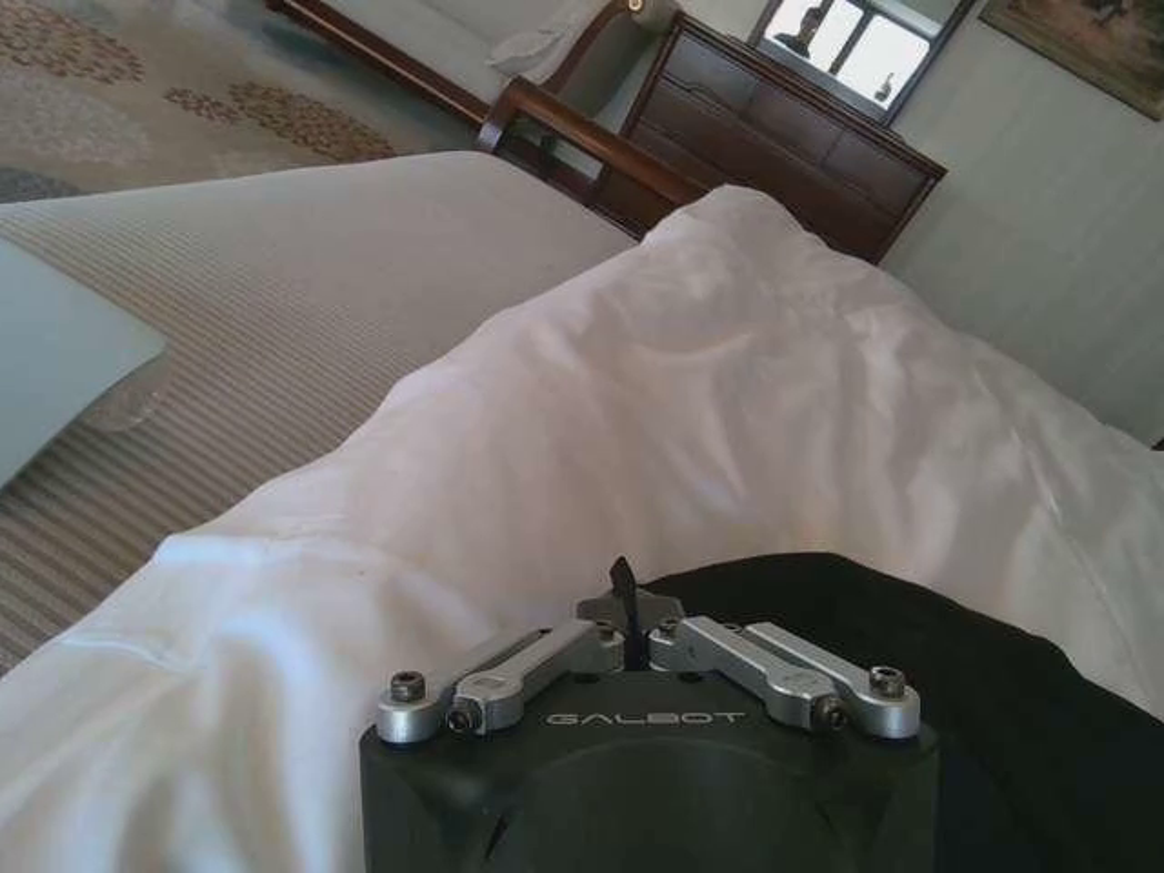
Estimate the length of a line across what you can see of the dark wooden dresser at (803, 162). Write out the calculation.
Physical span ≈ 113.7 cm
Endpoints: (649, 73), (906, 221)
Apparent span = √((906 − 649)² + (221 − 73)²) = 297 px
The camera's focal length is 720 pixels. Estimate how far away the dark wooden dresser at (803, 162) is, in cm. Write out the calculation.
Distance = focal length × physical span ÷ apparent span = 720 × 113.7 ÷ 297 = 275.6 cm
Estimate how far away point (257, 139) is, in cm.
215.5
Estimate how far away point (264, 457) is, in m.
0.50
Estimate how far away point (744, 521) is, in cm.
37.8
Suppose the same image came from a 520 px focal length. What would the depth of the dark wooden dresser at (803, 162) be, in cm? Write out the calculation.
Distance = focal length × physical span ÷ apparent span = 520 × 113.7 ÷ 297 = 199.1 cm
